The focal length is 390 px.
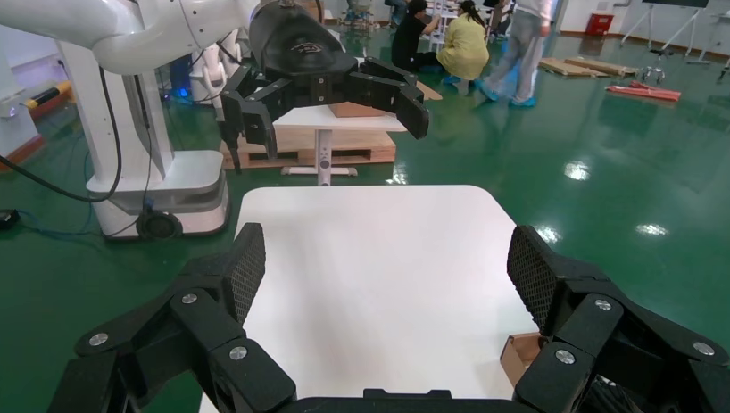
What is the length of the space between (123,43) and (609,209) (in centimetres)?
233.5

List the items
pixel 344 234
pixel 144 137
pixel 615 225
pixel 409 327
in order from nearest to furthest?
pixel 409 327
pixel 344 234
pixel 144 137
pixel 615 225

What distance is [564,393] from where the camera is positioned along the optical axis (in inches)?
2.82

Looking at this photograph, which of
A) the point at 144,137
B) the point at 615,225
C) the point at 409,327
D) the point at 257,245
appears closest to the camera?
the point at 257,245

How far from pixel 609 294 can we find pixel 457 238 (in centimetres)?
66.9

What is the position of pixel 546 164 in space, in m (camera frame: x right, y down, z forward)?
(1.216, -0.281, 2.600)

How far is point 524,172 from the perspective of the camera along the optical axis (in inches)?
98.56

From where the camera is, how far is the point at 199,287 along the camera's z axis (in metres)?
0.10

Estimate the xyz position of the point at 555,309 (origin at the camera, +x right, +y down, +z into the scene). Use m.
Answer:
(0.059, 0.032, 0.119)

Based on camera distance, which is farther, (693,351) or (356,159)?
(356,159)

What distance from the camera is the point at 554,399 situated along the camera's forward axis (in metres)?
0.07

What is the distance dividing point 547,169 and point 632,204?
533mm

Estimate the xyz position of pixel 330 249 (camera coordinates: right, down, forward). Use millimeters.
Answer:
(-65, 81, 734)

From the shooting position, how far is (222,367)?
0.08m

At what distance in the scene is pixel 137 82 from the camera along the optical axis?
142.8cm

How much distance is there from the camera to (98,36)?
2.335ft

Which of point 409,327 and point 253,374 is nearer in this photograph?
point 253,374

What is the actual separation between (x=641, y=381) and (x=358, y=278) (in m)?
0.59

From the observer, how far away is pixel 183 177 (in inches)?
66.13

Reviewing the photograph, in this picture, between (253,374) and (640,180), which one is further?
(640,180)

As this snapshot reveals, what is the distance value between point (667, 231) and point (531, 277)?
94.43 inches

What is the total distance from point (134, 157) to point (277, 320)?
4.070ft

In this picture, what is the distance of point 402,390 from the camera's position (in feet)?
1.63
